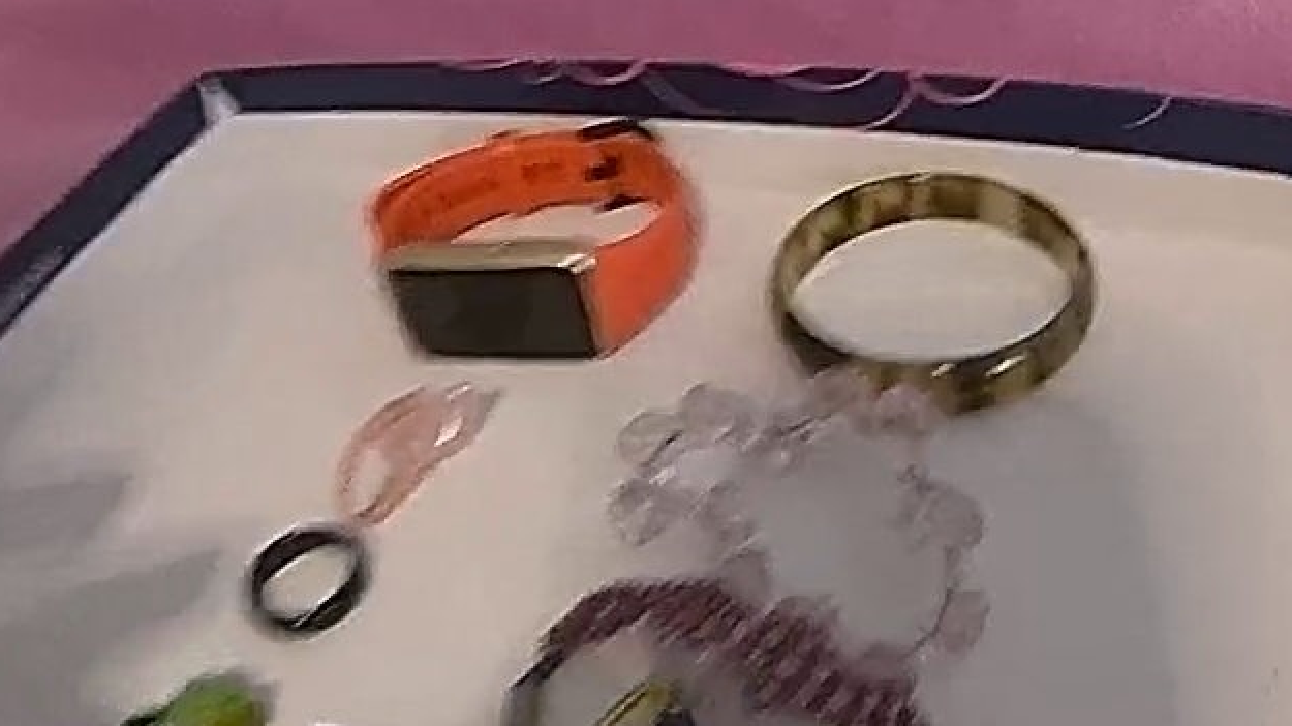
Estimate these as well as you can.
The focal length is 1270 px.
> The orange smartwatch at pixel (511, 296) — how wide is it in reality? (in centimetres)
I'd put it at 6.2 centimetres.
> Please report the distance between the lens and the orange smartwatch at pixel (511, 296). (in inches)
Estimated at 9.3 inches.
